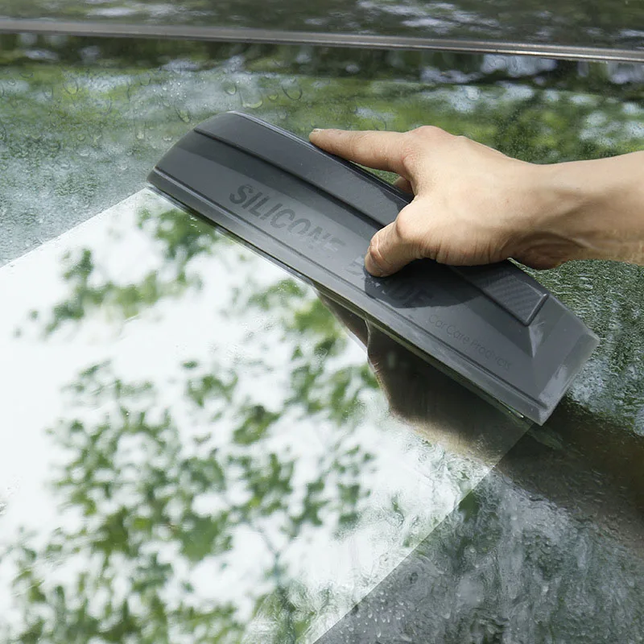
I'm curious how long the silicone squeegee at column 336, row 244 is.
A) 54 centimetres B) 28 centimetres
B
